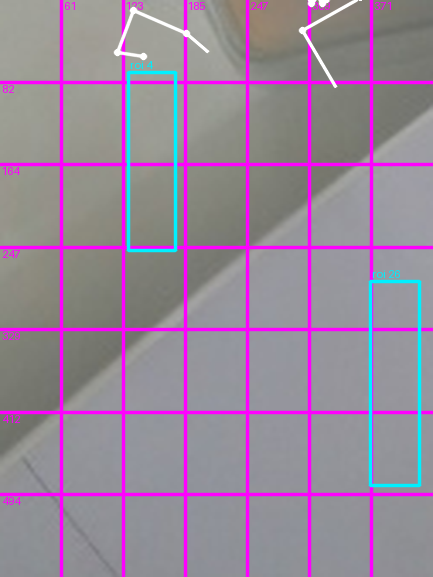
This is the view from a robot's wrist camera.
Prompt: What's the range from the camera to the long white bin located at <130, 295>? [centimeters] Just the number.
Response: 18.3

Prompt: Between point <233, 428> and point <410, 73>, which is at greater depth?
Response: point <233, 428>

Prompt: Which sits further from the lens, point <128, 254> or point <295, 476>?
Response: point <295, 476>

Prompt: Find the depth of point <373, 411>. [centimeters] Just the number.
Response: 35.1

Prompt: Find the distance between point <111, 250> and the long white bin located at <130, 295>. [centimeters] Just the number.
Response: 3.5

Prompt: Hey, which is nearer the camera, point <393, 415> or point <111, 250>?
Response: point <111, 250>

